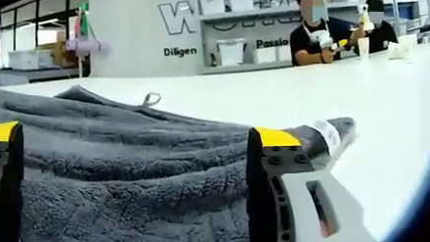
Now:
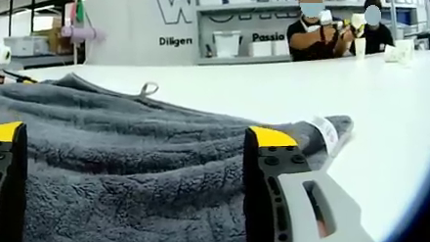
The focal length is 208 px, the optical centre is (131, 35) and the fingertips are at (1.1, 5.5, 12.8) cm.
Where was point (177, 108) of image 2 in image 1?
[180, 117]
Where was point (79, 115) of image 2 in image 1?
[85, 127]
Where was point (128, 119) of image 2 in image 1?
[133, 129]
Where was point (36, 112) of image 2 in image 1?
[42, 124]
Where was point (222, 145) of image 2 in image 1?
[224, 152]
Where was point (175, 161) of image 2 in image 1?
[178, 168]
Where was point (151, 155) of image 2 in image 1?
[155, 163]
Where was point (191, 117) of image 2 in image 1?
[194, 126]
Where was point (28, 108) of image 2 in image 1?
[34, 121]
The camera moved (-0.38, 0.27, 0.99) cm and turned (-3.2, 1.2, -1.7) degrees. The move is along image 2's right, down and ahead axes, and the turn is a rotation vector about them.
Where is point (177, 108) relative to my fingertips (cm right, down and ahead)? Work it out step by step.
In image 1: (180, 117)
Lens distortion: small
Without the rotation = (180, 117) rotated by (3.2, -1.2, 1.7) degrees = (172, 105)
Parallax in x = 172 − 177 = -5 px, too small to triangulate
Estimated depth ≈ 32.2 cm
Right of the camera ≈ 7.6 cm
Down from the camera ≈ 11.9 cm
Offset = (right, down, depth) − fingertips = (7.6, 11.9, 32.2) − (1.1, 5.5, 12.8) = (6.5, 6.4, 19.4) cm
Would closing now pinch that exact spot? no
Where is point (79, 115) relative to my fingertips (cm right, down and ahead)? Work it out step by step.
In image 1: (85, 127)
Lens distortion: too large to triangulate
Estimated depth ≈ 27.9 cm
Right of the camera ≈ -7.5 cm
Down from the camera ≈ 11.5 cm
Offset = (right, down, depth) − fingertips = (-7.5, 11.5, 27.9) − (1.1, 5.5, 12.8) = (-8.6, 6.0, 15.1) cm
Would closing now pinch that exact spot? no
